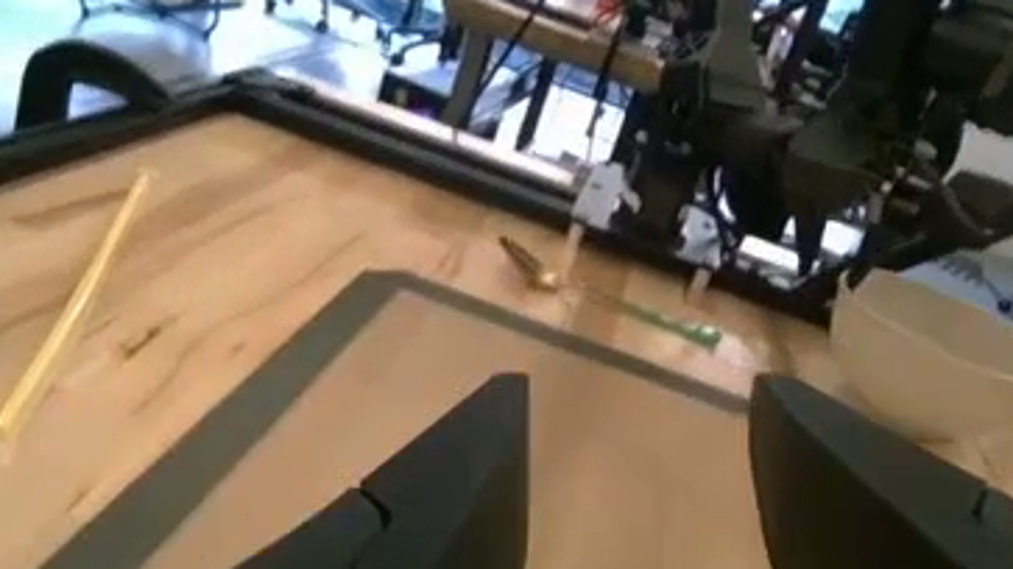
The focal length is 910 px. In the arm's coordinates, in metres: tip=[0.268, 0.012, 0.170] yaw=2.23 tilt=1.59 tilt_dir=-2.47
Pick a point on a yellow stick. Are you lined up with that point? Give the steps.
Yellow stick: at (65, 333)
Spot straight below the gripper: below the picture
Error right in the picture ≈ -0.199 m
Error up in the picture ≈ 0.278 m
Picture right, in the arm's axes = (cos(yaw), sin(yaw)) = (cos(2.23), sin(2.23)) = (-0.612, 0.790)
Picture up, in the arm's axes = (-sin(yaw), cos(yaw)) = (-0.790, -0.612)
Move = error right × picture right + error up × picture up = -0.199 × (-0.612, 0.790) + 0.278 × (-0.790, -0.612) = (-0.098, -0.327) m
Goal = tip + move = (0.268, 0.012) + (-0.098, -0.327) = (0.170, -0.315) m
Distance to move = √((-0.098)² + (-0.327)²) = 0.341 m
Lined up (within 0.02 m)? 0.341 ≥ 0.02, so no
